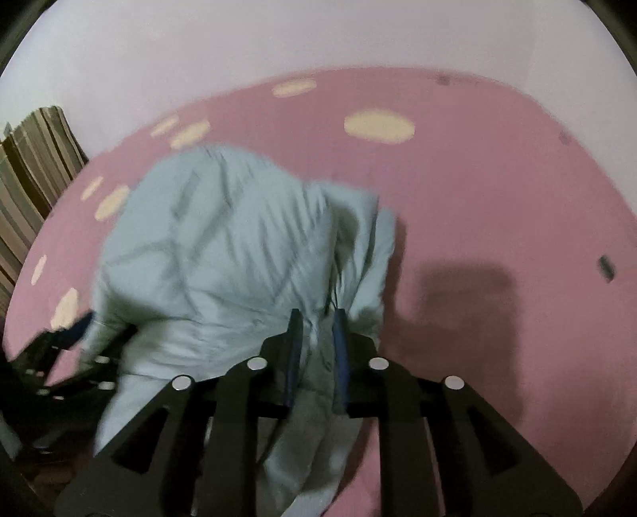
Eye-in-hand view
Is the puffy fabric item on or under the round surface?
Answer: On
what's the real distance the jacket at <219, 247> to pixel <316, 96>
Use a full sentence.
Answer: The segment joining the jacket at <219, 247> and pixel <316, 96> has a length of 0.46 metres.
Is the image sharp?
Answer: No, the image looks somewhat soft and slightly blurry.
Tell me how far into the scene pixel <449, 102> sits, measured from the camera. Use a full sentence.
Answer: Pixel <449, 102> sits 0.38 metres from the camera.
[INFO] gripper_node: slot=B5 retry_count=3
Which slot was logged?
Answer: The logged slot was B5.
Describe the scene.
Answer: A black two-fingered gripper reaches toward a crumpled, pale blue quilted fabric item lying on a pink surface with cream oval spots. Part of another black mechanism shows at the lower left, and striped fabric is visible at the left edge. The area behind the pink surface is pale.
